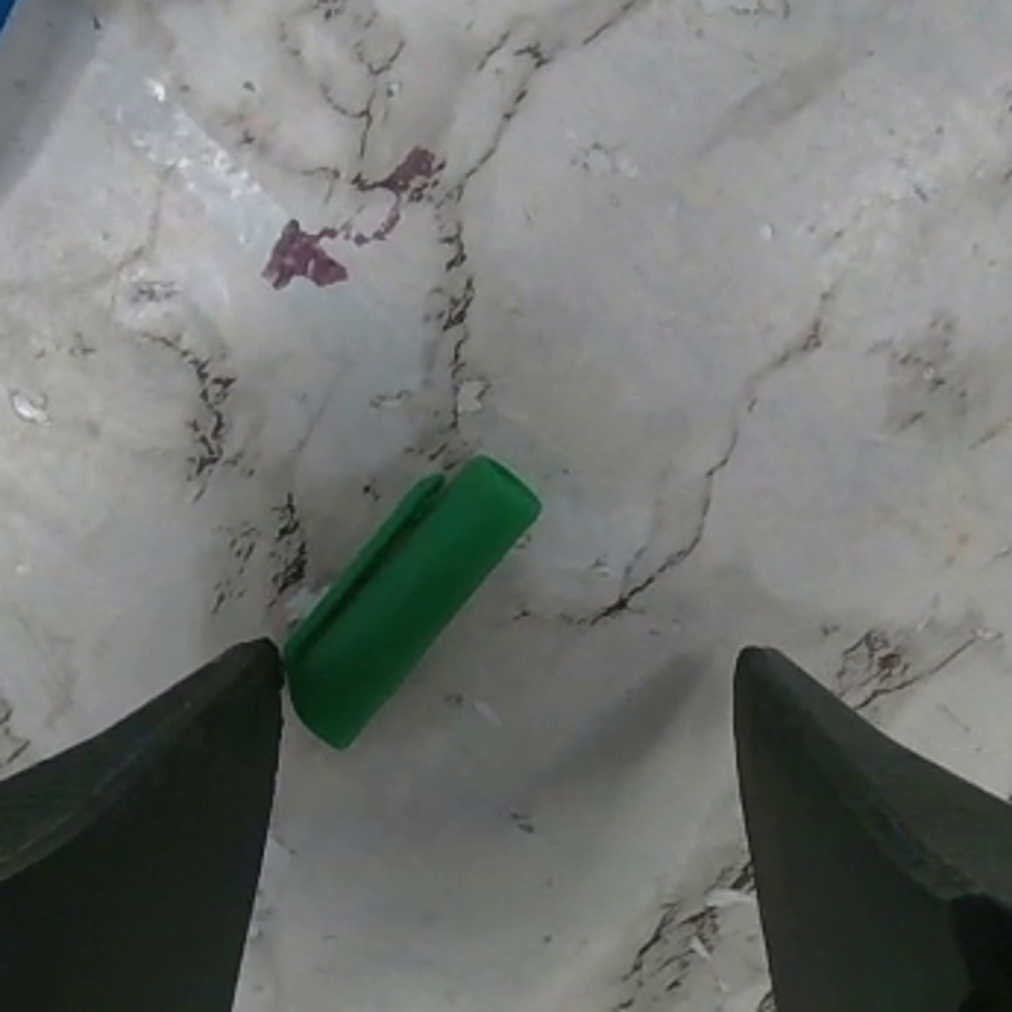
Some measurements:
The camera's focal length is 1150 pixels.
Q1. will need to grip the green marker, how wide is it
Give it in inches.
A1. It measures about 0.6 inches.

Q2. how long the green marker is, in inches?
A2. About 1.7 inches, I think.

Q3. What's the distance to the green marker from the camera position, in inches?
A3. Close to 5.8 inches.

